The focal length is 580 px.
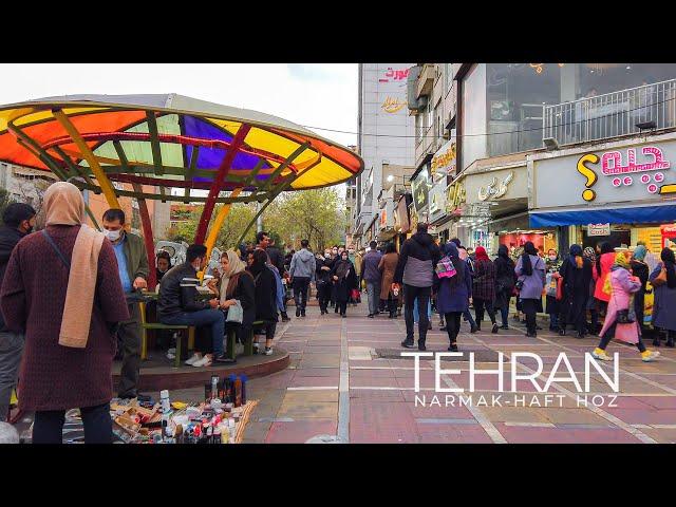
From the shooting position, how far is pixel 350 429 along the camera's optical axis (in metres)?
4.88

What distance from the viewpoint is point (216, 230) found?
812cm

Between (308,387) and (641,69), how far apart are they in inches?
488

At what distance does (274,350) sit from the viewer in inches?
334

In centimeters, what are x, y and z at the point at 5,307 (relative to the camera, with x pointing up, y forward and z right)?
(-32, 337, -193)

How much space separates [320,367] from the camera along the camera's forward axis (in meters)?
7.79

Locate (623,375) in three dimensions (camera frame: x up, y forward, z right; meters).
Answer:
(-1.56, 7.39, 3.65)

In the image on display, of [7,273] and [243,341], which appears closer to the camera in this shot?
[7,273]

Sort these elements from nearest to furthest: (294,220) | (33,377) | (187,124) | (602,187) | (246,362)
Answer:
(33,377) → (246,362) → (187,124) → (602,187) → (294,220)

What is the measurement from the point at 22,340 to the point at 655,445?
16.5ft

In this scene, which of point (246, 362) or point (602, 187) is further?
point (602, 187)

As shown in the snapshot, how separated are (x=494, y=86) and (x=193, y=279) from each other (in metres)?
13.5

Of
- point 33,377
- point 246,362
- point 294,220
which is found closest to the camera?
point 33,377

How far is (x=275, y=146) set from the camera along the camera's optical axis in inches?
358

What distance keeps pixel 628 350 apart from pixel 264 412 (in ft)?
22.8

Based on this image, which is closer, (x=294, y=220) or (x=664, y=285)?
(x=664, y=285)

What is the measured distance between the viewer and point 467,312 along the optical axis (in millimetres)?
9930

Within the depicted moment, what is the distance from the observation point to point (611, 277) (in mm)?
8188

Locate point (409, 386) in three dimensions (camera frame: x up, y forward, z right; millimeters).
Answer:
(-1502, 6562, 808)

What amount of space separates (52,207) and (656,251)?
12.0 meters

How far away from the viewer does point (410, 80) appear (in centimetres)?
3216

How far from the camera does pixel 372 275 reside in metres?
14.9

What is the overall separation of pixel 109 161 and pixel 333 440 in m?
6.15
